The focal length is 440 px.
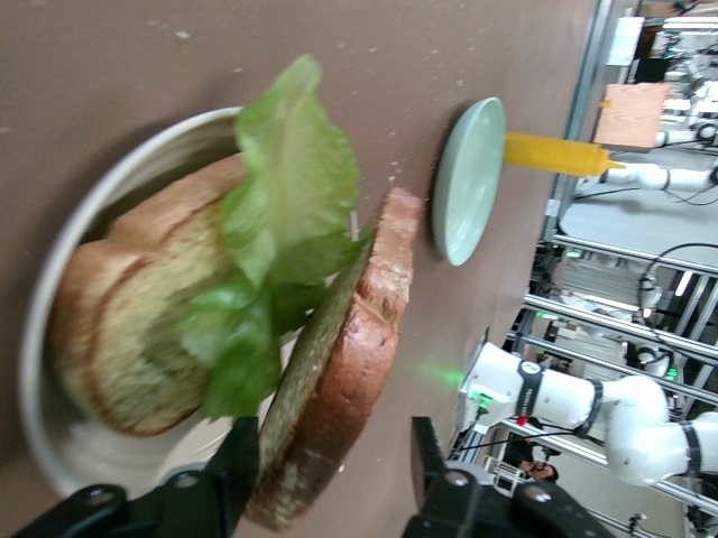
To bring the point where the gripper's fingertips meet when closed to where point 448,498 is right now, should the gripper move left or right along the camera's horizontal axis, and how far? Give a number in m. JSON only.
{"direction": "right", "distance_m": 0.031}

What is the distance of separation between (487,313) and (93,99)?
94.8cm

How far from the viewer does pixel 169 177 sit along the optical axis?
17.7 centimetres

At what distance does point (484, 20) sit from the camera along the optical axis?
476 mm

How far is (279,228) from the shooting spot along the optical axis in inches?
7.39

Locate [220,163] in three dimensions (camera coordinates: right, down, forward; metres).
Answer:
(-0.062, -0.048, 0.189)

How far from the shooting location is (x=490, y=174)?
598 mm

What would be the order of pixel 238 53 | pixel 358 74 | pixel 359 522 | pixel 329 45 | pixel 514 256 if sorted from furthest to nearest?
pixel 514 256
pixel 359 522
pixel 358 74
pixel 329 45
pixel 238 53

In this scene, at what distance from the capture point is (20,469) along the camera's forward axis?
167 mm

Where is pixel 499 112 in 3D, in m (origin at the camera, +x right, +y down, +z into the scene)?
(0.168, -0.198, 0.532)

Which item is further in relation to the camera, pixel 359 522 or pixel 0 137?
pixel 359 522

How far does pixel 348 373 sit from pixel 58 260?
0.10 meters

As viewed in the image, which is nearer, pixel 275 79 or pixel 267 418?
pixel 267 418

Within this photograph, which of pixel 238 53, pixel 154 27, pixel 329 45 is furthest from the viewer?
pixel 329 45

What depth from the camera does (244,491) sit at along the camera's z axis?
0.463ft

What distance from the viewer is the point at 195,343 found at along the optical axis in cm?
17.4

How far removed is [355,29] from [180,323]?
217 mm

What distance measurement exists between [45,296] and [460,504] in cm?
13.8

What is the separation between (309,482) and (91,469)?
102 millimetres

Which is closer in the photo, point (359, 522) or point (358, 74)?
point (358, 74)

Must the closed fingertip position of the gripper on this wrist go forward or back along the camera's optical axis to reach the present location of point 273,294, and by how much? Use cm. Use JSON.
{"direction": "forward", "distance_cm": 3.9}

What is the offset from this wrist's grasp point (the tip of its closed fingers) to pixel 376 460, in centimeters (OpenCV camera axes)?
(2.8, 17.8, 39.4)

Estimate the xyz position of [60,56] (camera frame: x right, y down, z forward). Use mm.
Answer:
(-100, -72, 142)

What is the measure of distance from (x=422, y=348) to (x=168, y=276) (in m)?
0.48

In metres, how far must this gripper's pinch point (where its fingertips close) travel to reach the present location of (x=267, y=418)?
0.04

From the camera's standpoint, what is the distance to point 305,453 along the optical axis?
0.13m

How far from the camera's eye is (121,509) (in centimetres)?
10.6
